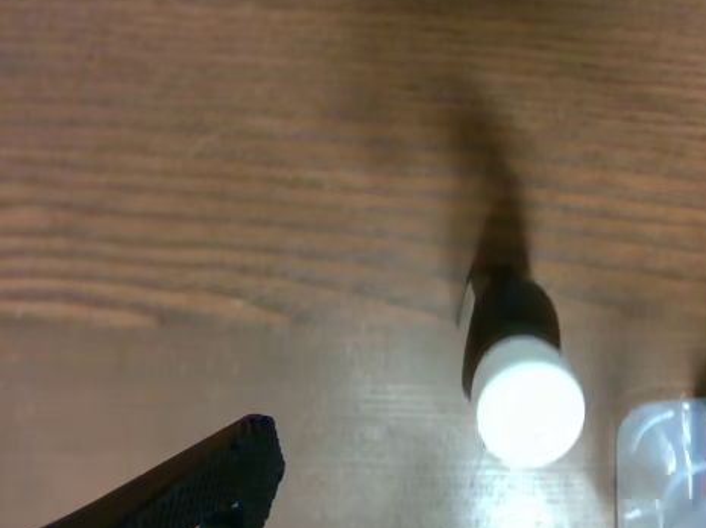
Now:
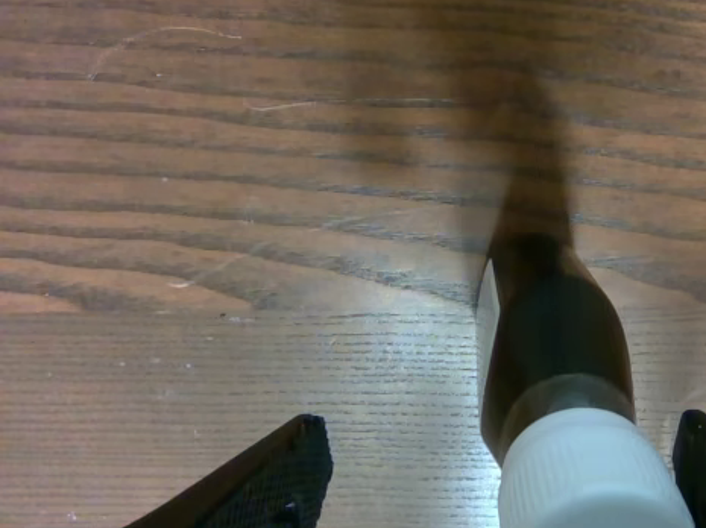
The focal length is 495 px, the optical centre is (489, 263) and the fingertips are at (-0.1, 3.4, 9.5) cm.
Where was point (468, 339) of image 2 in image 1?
[453, 346]
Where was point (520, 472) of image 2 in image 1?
[476, 380]
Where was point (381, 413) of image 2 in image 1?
[386, 408]
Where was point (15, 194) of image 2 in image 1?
[125, 236]
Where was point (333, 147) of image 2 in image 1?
[357, 204]
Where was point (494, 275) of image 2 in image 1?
[471, 292]
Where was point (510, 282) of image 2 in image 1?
[482, 289]
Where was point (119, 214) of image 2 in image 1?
[196, 250]
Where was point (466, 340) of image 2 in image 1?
[452, 347]
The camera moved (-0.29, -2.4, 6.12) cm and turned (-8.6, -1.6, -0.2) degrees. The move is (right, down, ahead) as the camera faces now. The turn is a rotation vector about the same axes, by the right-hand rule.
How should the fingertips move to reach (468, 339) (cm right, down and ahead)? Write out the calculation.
In image 1: (453, 346)
Lens distortion: small
Without the rotation = (453, 346) rotated by (8.6, 1.6, 0.2) degrees = (467, 271)
Parallax in y = 271 - 339 = -68 px
Pixels from centre = 271 - 263 = 8 px
Depth = (focal length · move down - pixels from centre · move ahead) / parallax = (495 · (-2.4) - 8 · 6.12) / (-68) = (-1188 - 48.96) / (-68) = -1236.96 / (-68) = 18.2 cm
Right of the camera = (x - centre x) · depth / focal length = (468 - 489) · 18.2 / 495 = -0.8 cm
Down from the camera = (y - centre y) · depth / focal length = (339 - 263) · 18.2 / 495 = 2.8 cm
Offset = (right, down, depth) - fingertips = (-0.8, 2.8, 18.2) - (-0.1, 3.4, 9.5) = (-0.7, -0.6, 8.7) cm
If I closed now, would that point be between the fingertips? no
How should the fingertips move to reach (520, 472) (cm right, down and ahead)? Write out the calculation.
In image 1: (476, 380)
Lens distortion: small
Without the rotation = (476, 380) rotated by (8.6, 1.6, 0.2) degrees = (490, 304)
Parallax in y = 304 - 472 = -168 px
Pixels from centre = 304 - 263 = 41 px
Depth = (focal length · move down - pixels from centre · move ahead) / parallax = (495 · (-2.4) - 41 · 6.12) / (-168) = (-1188 - 250.92) / (-168) = -1438.92 / (-168) = 8.6 cm
Right of the camera = (x - centre x) · depth / focal length = (520 - 489) · 8.6 / 495 = 0.5 cm
Down from the camera = (y - centre y) · depth / focal length = (472 - 263) · 8.6 / 495 = 3.6 cm
Offset = (right, down, depth) - fingertips = (0.5, 3.6, 8.6) - (-0.1, 3.4, 9.5) = (0.6, 0.2, -0.9) cm
If I closed now, would that point be between the fingertips? yes
